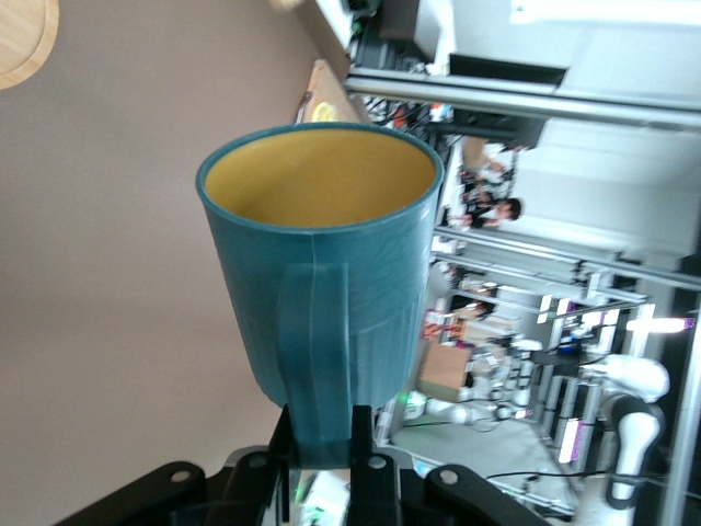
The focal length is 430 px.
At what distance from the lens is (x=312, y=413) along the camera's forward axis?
0.378 ft

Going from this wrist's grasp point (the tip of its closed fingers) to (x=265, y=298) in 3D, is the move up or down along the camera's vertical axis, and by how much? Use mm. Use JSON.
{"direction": "up", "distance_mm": 54}

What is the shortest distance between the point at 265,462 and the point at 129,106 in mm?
387

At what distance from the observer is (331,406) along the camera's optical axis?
11.3cm

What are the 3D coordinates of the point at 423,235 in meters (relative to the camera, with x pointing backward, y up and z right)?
(-0.126, 0.010, 0.021)

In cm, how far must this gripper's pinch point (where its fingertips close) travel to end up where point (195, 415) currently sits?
50.8

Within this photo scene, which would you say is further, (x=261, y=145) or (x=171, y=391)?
(x=171, y=391)

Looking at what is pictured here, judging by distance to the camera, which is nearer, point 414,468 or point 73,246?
point 414,468

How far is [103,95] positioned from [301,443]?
0.370m

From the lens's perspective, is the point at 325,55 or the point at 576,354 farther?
the point at 576,354

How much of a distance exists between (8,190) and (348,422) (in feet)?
1.094

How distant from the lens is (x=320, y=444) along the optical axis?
12.6 cm

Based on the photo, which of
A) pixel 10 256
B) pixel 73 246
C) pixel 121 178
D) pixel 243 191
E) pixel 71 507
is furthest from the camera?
pixel 71 507

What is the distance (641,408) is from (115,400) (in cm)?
98.3

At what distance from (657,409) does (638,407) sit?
0.044 metres

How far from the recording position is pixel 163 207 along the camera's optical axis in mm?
458

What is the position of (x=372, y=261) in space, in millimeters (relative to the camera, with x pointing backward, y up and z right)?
(-116, 2, 5)

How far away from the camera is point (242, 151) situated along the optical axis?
0.154m

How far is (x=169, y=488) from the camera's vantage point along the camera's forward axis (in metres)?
0.104

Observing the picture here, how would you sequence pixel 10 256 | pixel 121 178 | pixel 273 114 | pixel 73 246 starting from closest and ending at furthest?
pixel 10 256, pixel 73 246, pixel 121 178, pixel 273 114

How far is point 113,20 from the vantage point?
1.172 ft

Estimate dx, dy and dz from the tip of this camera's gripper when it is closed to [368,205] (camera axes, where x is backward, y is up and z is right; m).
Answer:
(-0.005, 0.087, 0.016)

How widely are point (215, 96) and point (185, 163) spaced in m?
0.090

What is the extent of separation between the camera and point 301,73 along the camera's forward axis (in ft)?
2.191

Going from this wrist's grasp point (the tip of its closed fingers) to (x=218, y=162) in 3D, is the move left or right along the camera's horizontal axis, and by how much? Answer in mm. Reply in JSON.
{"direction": "left", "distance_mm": 36}

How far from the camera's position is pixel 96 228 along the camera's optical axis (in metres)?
0.386

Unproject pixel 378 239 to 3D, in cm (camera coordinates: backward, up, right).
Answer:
(-11.3, 0.8, 0.7)
